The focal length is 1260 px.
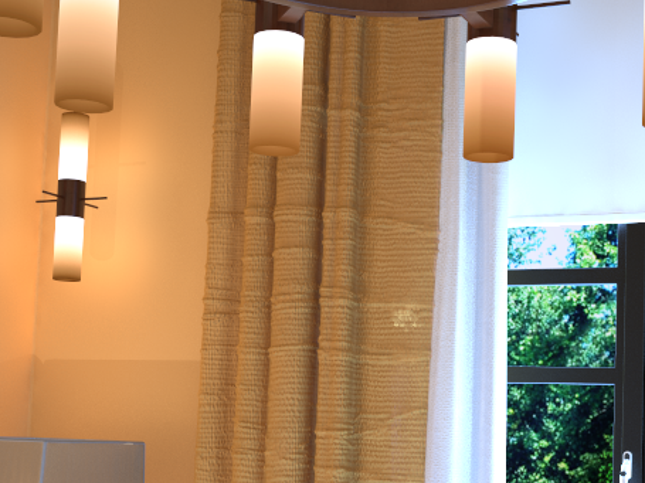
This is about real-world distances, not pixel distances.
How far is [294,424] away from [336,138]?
33.0 inches

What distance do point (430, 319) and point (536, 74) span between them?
89cm

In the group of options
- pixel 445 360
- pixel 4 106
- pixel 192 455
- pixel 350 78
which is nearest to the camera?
pixel 445 360

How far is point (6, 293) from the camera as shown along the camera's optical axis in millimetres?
4203

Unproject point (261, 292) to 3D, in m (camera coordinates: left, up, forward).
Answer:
(0.18, -0.15, 3.71)

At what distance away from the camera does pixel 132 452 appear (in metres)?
3.73

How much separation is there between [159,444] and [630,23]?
196 centimetres

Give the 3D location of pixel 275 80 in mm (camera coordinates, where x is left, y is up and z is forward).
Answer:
(77, 271, 2154)

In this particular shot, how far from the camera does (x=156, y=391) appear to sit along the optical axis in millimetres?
4062

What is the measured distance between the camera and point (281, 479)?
11.7 ft

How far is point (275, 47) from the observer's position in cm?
216

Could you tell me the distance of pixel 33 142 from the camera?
4.36 meters

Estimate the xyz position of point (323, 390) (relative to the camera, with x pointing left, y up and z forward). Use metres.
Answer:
(0.00, -0.42, 3.56)

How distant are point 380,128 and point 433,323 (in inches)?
23.2

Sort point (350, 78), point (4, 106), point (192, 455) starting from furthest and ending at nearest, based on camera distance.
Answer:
point (4, 106) → point (192, 455) → point (350, 78)

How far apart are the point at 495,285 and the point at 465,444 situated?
1.48 ft

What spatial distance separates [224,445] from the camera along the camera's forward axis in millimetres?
3737

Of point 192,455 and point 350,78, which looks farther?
point 192,455

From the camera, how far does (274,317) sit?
366cm

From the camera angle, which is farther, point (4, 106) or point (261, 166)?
point (4, 106)

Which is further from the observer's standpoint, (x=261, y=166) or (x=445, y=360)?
(x=261, y=166)

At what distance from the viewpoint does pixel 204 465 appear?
3.71m

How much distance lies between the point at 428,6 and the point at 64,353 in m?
2.57
